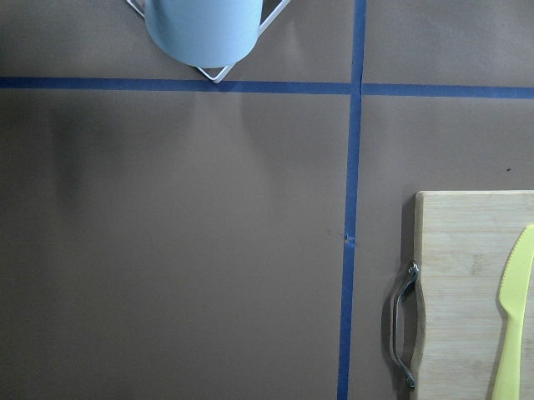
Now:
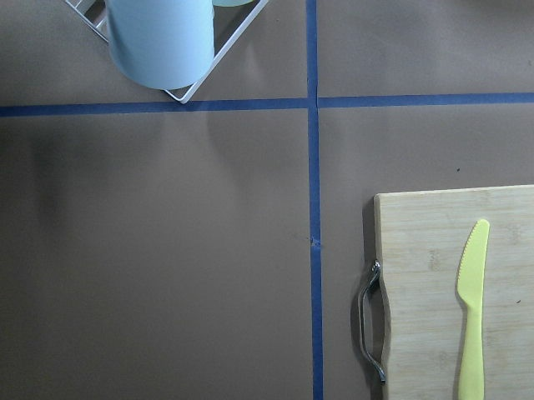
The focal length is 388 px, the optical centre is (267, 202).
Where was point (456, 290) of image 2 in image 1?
[498, 298]
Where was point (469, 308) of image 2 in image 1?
[510, 318]
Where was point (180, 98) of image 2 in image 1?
[214, 77]
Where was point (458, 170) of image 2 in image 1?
[509, 170]
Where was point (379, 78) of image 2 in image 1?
[430, 65]
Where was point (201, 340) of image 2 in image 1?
[224, 334]
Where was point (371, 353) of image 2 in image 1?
[401, 358]
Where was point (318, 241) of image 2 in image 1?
[352, 238]
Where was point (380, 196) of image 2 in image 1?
[423, 194]
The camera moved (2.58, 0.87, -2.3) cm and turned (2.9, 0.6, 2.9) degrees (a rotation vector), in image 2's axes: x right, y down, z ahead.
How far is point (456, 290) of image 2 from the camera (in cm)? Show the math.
Match in image 1: (498, 298)
Lens distortion: small
With the camera's turn undone = (498, 298) rotated by (-2.9, -0.6, -2.9) degrees = (501, 307)
Shift in x = 501 - 456 = 45 px
Pixels from centre = 501 - 267 = 234 px
Depth = (focal length * move right - pixels from centre * move ahead) / shift = (388 * 2.58 - 234 * (-2.3)) / 45 = (1001.04 - (-538.2)) / 45 = 1539.24 / 45 = 34.2 cm
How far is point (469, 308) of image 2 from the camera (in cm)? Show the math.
Match in image 1: (510, 318)
Lens distortion: small
With the camera's turn undone = (510, 318) rotated by (-2.9, -0.6, -2.9) degrees = (514, 326)
Shift in x = 514 - 469 = 45 px
Pixels from centre = 514 - 267 = 247 px
Depth = (focal length * move right - pixels from centre * move ahead) / shift = (388 * 2.58 - 247 * (-2.3)) / 45 = (1001.04 - (-568.1)) / 45 = 1569.14 / 45 = 34.9 cm
